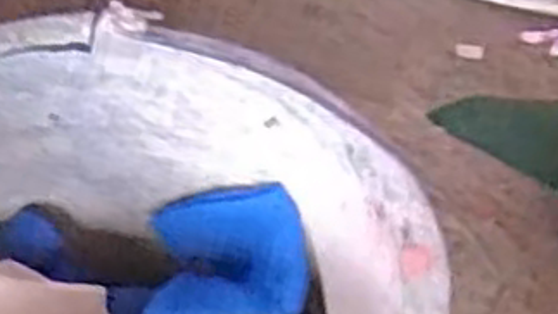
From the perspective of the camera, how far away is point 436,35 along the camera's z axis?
734 mm

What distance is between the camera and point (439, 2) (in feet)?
2.485

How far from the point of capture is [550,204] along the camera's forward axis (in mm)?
639

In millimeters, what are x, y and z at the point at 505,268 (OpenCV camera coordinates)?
(119, 59, 608)

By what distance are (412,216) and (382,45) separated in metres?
0.309

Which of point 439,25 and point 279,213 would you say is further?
point 439,25

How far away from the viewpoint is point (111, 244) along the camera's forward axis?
530mm

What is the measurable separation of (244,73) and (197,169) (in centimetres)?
5.8

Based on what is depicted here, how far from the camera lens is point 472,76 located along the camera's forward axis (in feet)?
2.353

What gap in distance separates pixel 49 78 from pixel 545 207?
291 mm

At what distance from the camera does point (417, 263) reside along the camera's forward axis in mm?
404

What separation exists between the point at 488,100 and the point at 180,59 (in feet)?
0.912

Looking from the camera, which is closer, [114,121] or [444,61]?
[114,121]

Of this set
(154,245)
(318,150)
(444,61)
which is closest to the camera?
(318,150)

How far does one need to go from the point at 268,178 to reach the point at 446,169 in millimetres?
188

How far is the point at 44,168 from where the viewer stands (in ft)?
1.697

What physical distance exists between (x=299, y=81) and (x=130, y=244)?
12.5cm

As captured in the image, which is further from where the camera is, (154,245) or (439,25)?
(439,25)

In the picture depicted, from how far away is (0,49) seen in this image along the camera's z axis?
483 millimetres

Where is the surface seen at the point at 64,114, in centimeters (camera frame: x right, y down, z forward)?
(-9.5, -1.9, 50.4)

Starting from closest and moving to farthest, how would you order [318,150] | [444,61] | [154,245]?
[318,150]
[154,245]
[444,61]

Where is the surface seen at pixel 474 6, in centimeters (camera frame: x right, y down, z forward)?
(12.7, -9.8, 75.8)

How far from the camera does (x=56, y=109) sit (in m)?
0.503
